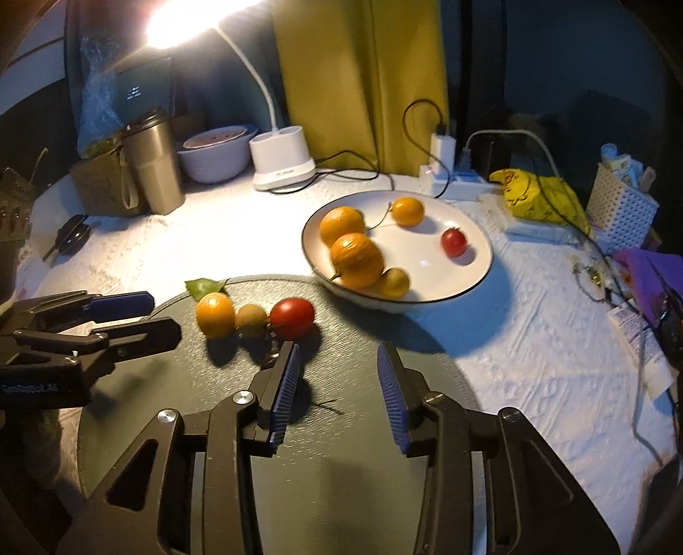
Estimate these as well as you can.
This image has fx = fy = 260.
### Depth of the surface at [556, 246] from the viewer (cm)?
25.2 cm

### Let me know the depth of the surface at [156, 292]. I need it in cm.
22.7 cm

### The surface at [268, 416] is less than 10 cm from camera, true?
yes

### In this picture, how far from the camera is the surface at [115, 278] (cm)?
24.3 cm

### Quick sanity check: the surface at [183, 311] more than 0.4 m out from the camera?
no

